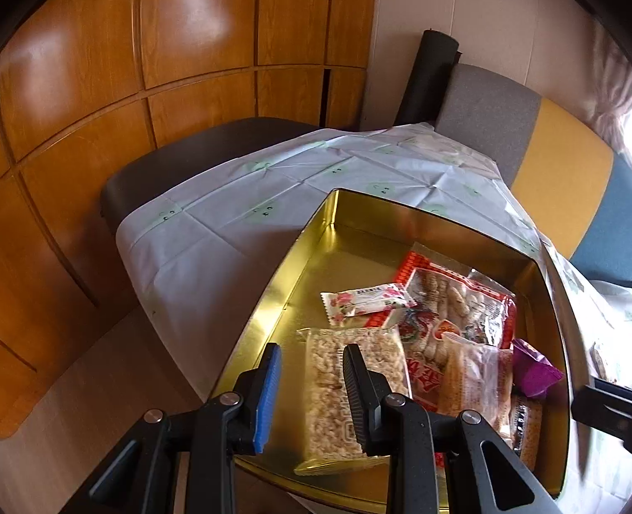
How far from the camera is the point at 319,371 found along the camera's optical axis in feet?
0.537

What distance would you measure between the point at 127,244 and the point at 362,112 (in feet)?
4.593

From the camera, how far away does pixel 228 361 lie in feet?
0.438

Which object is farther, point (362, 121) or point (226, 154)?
point (362, 121)

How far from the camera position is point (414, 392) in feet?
0.542

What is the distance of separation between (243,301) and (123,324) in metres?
0.832

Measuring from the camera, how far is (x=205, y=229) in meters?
0.298

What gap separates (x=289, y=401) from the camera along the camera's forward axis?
0.165m

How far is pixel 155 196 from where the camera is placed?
1.186 ft

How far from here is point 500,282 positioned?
26.0 cm

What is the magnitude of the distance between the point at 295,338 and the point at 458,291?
0.541 ft

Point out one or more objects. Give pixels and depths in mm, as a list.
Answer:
- big red bag (450, 300): 222 mm
- rice-puff bar (325, 394): 151 mm

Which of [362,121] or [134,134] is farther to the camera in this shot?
[362,121]

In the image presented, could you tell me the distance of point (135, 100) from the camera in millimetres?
435

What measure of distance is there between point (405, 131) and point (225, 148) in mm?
540

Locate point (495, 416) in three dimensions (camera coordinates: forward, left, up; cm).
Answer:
(12.1, -13.0, -10.8)

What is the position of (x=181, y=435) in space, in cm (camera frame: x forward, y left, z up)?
(5.7, 4.2, -5.4)

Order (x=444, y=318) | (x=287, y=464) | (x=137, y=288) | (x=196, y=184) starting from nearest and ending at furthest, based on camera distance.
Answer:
(x=287, y=464) < (x=444, y=318) < (x=137, y=288) < (x=196, y=184)
